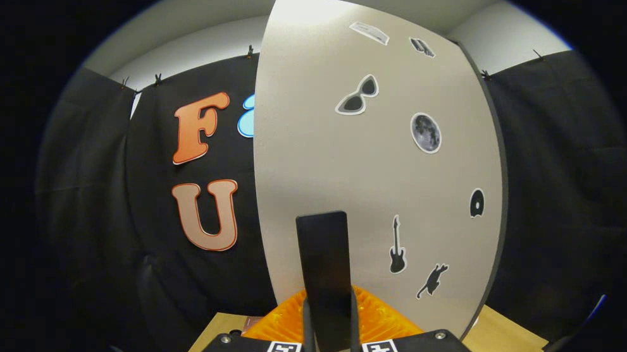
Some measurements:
range the stickered door at (367, 173) to the spot at pixel (169, 152) - 34.1 in.
depth of the stickered door at (367, 173) - 7.0 in.
farther target (the spot at pixel (347, 190), the spot at pixel (173, 278)) - The spot at pixel (173, 278).
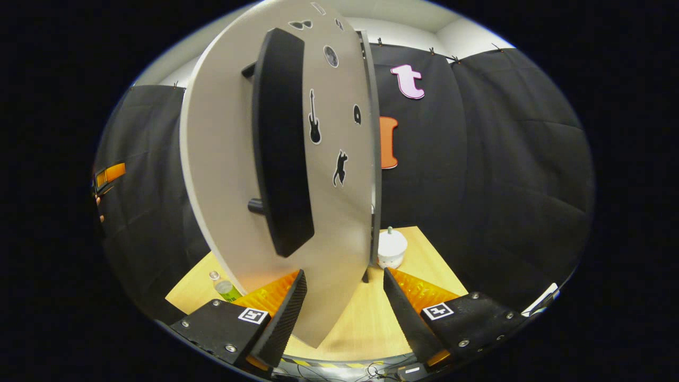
range the spot at pixel (441, 244) to the spot at pixel (469, 116) - 11.9 in.
depth of the spot at pixel (469, 116) - 8.5 in.
farther target (the spot at pixel (441, 244), the spot at pixel (411, 107)) - The spot at pixel (441, 244).
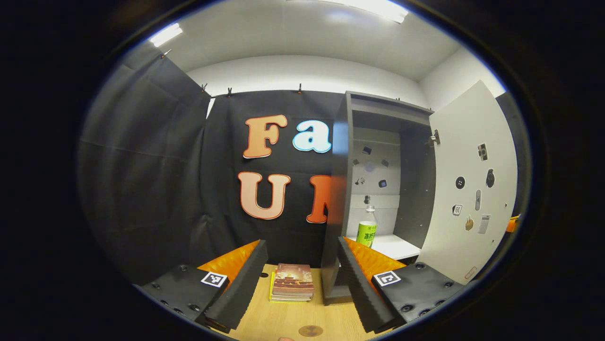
range the books at (291, 282) to the bottle at (366, 230) - 16.7 in.
depth of the bottle at (366, 230) - 16.8 in.
farther target (the spot at pixel (239, 261), the books at (291, 282)) - The books at (291, 282).
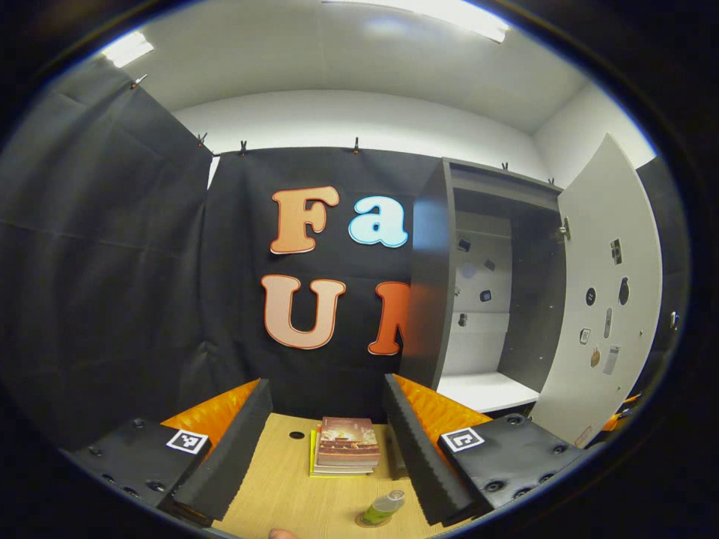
range the spot at pixel (171, 117) to the spot at pixel (230, 188) - 19.7 in.
depth of the spot at pixel (278, 172) - 38.9 in.
farther target (the spot at pixel (172, 397), the spot at pixel (230, 188)) - The spot at pixel (230, 188).
